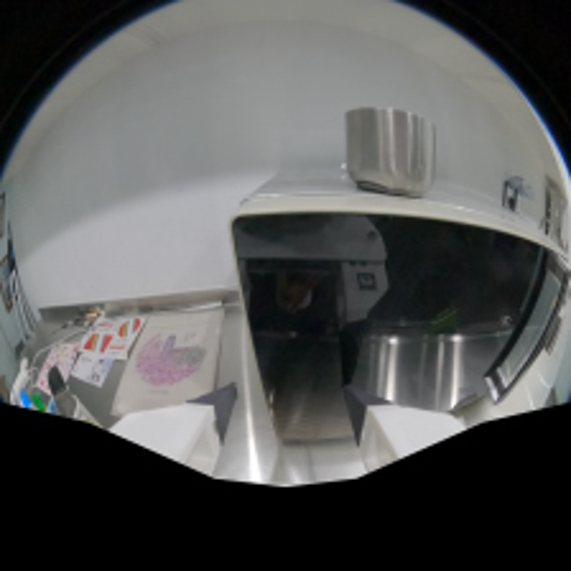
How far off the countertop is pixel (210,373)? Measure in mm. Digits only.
0

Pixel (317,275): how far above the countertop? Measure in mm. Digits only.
266

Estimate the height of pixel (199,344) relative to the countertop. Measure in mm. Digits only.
0

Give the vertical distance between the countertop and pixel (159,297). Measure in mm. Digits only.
31

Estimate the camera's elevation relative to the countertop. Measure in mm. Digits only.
318

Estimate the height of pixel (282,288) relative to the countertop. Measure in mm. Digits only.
259

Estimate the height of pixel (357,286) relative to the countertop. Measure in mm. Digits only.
260

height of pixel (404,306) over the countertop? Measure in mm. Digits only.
246

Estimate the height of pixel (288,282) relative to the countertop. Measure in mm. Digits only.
263

